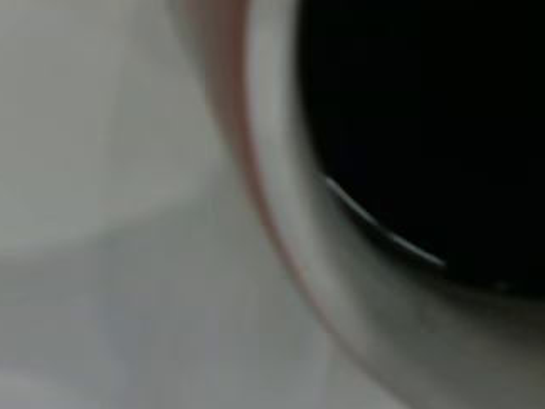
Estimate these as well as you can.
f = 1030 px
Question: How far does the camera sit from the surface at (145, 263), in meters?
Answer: 0.202 m

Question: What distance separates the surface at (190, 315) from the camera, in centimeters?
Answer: 20.7 cm

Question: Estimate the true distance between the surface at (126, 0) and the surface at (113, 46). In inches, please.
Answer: 0.3 in

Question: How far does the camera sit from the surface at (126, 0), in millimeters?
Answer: 183 mm

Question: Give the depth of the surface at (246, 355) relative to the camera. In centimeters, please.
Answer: 21.0 cm

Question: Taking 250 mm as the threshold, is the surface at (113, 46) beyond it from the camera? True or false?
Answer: false

